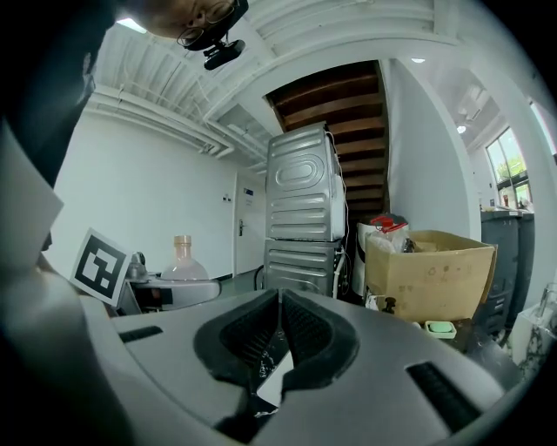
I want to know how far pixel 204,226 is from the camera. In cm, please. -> 192.6 cm
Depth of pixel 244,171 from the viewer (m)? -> 2.603 m
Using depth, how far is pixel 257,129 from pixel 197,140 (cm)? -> 97.4 cm
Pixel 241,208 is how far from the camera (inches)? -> 100.6 in
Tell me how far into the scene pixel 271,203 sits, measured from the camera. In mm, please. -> 945 mm
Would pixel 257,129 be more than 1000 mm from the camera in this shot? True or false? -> True
